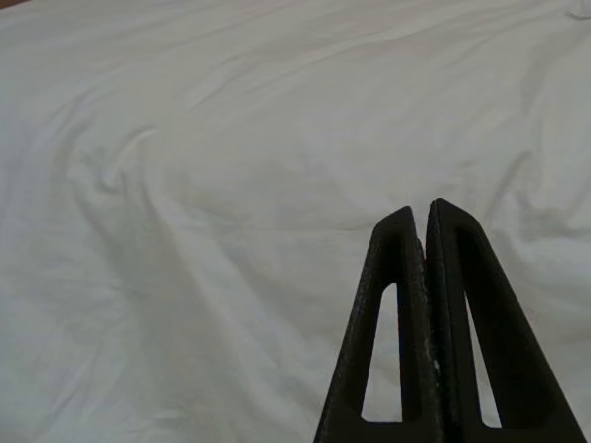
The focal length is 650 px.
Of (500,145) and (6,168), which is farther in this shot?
(6,168)

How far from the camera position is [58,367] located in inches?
19.62

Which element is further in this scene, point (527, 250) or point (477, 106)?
point (477, 106)

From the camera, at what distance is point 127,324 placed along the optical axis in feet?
1.667

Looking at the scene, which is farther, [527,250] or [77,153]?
[77,153]

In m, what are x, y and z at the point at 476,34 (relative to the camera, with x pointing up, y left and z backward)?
(0.183, -0.178, -0.619)

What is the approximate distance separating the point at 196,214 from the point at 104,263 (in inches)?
3.41

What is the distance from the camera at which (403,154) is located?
18.24 inches

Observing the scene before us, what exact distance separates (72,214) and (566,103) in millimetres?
388

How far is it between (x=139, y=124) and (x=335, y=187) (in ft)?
0.580

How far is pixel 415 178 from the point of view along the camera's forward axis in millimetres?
451

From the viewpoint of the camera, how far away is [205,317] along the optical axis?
465mm

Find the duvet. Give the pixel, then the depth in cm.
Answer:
(177, 187), 49.7 cm

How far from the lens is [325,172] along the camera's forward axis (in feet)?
1.549

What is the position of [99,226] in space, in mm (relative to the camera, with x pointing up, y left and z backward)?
(-5, 148, -513)

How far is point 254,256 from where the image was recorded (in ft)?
1.533

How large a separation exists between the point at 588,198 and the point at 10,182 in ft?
1.430

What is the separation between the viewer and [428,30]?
646 millimetres
